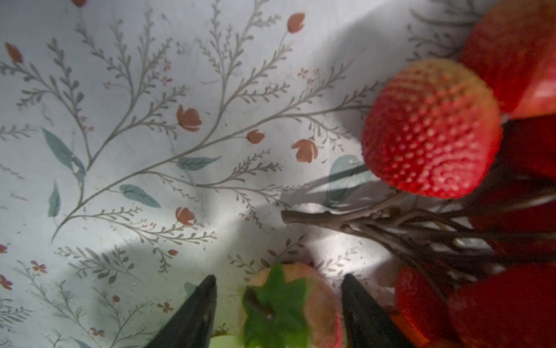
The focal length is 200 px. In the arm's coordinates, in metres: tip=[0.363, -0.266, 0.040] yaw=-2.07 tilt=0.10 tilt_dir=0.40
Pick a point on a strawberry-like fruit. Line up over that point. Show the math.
Strawberry-like fruit: at (433, 128)
Going straight down, the gripper lands at: (277, 272)
Error right in the image ≈ 0.042 m
Error up in the image ≈ 0.074 m
Image right, in the arm's axes = (cos(yaw), sin(yaw)) = (cos(-2.07), sin(-2.07)) = (-0.479, -0.878)
Image up, in the arm's axes = (-sin(yaw), cos(yaw)) = (0.878, -0.479)
Move = error right × image right + error up × image up = 0.042 × (-0.479, -0.878) + 0.074 × (0.878, -0.479) = (0.045, -0.072) m
New position = tip + move = (0.363, -0.266) + (0.045, -0.072) = (0.408, -0.338) m
Distance to move = √(0.045² + (-0.072)²) = 0.085 m
Lined up already (within 0.02 m)? 0.085 ≥ 0.02, so no
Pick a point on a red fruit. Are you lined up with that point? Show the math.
Red fruit: at (502, 311)
Going straight down, the gripper lands at: (277, 272)
Error right in the image ≈ 0.065 m
Error up in the image ≈ 0.030 m, after correcting for the viewing angle (in raw pixels, the point is below the landing spot)
Image right, in the arm's axes = (cos(yaw), sin(yaw)) = (cos(-2.07), sin(-2.07)) = (-0.479, -0.878)
Image up, in the arm's axes = (-sin(yaw), cos(yaw)) = (0.878, -0.479)
Move = error right × image right + error up × image up = 0.065 × (-0.479, -0.878) + 0.030 × (0.878, -0.479) = (-0.005, -0.071) m
New position = tip + move = (0.363, -0.266) + (-0.005, -0.071) = (0.358, -0.337) m
Distance to move = √((-0.005)² + (-0.071)²) = 0.071 m
Lined up (within 0.02 m)? 0.071 ≥ 0.02, so no
